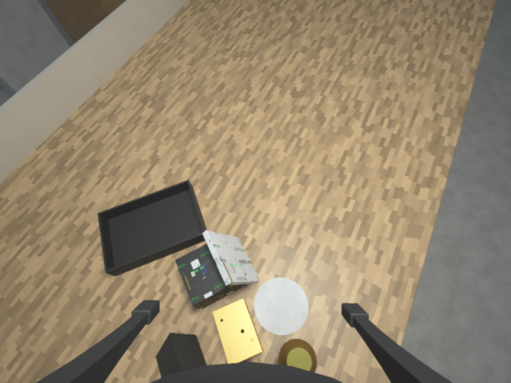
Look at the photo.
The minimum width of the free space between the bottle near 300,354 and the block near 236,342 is 24 millimetres.
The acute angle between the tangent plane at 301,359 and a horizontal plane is 0°.
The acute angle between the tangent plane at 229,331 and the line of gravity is 90°.
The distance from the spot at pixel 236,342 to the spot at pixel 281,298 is 100 millimetres.
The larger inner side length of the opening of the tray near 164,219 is 178 millimetres.
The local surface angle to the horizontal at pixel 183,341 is 90°.
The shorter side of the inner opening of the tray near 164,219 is 115 millimetres.
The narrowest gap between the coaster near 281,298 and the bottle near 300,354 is 8 millimetres.
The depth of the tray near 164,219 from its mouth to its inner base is 30 millimetres.
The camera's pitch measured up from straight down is 28°.
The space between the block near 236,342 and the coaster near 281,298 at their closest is 8 millimetres.
